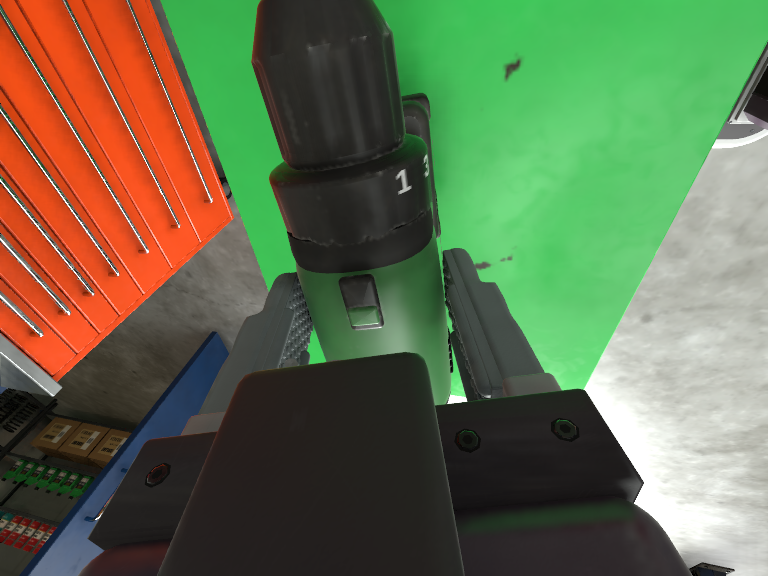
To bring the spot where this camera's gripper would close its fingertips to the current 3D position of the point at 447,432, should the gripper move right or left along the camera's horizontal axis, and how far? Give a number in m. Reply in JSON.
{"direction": "right", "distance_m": 0.017}

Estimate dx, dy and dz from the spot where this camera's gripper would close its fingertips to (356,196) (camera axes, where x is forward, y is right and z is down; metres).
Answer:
(-0.050, -0.004, -0.028)

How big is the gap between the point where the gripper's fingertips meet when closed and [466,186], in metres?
0.24

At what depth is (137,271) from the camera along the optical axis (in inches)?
43.66

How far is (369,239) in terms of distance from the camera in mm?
117

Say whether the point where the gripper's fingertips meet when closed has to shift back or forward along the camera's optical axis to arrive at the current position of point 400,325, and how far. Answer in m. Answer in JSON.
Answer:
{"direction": "back", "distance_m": 0.024}

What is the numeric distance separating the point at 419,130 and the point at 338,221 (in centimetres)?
17.6

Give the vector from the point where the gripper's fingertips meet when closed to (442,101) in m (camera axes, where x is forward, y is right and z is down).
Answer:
(0.151, 0.056, -0.166)

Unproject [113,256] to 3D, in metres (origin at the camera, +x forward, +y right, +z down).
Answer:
(1.028, -0.802, -0.093)

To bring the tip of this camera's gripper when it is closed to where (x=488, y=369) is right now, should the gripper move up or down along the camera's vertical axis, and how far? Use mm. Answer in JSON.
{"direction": "down", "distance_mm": 22}

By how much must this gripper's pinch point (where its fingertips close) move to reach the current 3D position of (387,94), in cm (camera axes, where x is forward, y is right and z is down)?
(-5.2, 0.5, -5.9)

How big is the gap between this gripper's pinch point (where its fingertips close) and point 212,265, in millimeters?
2094

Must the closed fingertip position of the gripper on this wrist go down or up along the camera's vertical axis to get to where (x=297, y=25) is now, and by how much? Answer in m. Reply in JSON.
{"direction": "up", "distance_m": 0.069}

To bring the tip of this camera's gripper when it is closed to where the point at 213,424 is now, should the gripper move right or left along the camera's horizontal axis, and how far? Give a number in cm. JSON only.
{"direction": "left", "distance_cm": 3.8}

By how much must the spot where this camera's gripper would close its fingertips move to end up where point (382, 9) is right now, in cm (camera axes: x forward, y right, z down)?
(11.8, 0.3, -22.1)

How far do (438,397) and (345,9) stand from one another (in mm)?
152

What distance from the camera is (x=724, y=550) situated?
2911 millimetres

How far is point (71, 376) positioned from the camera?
139.52 inches

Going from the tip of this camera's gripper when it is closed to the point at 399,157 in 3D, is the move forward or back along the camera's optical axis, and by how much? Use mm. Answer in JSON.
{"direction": "back", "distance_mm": 47}

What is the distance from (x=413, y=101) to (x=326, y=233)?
0.19m
